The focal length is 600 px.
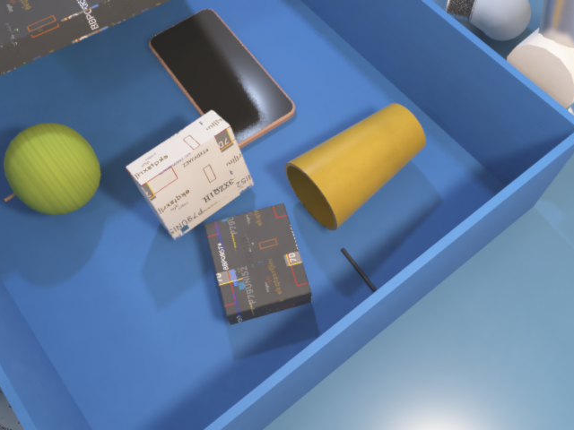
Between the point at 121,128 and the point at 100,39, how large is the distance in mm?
114

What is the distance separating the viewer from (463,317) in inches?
19.02

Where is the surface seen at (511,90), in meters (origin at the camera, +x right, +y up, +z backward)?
(0.164, 0.092, -0.445)

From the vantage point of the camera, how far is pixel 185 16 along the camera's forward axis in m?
0.625

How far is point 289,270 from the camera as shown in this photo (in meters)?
0.474

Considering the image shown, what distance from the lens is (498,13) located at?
563 millimetres

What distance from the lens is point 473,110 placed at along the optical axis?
49.8 cm

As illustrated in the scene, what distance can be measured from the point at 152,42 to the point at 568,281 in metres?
0.440

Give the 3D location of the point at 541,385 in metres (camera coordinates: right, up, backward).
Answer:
(0.192, -0.129, -0.459)

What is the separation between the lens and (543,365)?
46.5 cm

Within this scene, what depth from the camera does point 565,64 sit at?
41.3 cm

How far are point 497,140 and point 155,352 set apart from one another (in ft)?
1.065

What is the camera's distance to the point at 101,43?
24.19 inches

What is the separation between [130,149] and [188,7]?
0.577 feet

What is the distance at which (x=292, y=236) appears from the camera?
1.593 feet

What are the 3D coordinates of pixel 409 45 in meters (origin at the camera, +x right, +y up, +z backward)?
(0.104, 0.145, -0.517)
